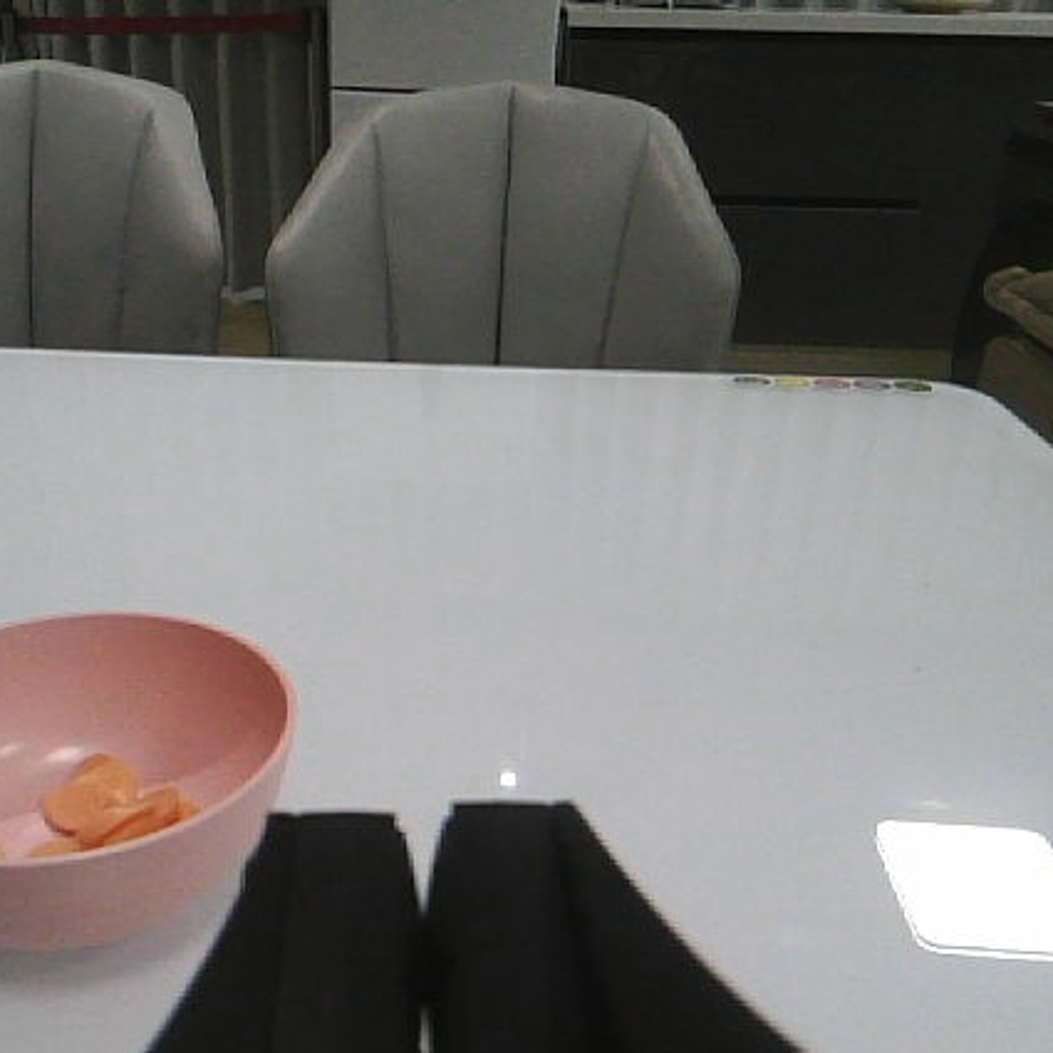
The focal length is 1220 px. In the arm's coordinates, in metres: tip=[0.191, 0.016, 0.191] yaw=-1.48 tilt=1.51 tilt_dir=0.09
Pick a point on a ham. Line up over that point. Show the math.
Ham: pixel (105, 808)
Going straight down, the gripper lands at: (424, 901)
Offset right in the image ≈ -0.105 m
Offset up in the image ≈ 0.243 m
Image right, in the arm's axes = (cos(yaw), sin(yaw)) = (cos(-1.48), sin(-1.48)) = (0.091, -0.996)
Image up, in the arm's axes = (-sin(yaw), cos(yaw)) = (0.996, 0.091)
Move = offset right × image right + offset up × image up = -0.105 × (0.091, -0.996) + 0.243 × (0.996, 0.091) = (0.232, 0.127) m
New position = tip + move = (0.191, 0.016) + (0.232, 0.127) = (0.423, 0.143) m
Distance to move = √(0.232² + 0.127²) = 0.264 m
Lined up to begin with (within 0.02 m)? 0.264 ≥ 0.02, so no
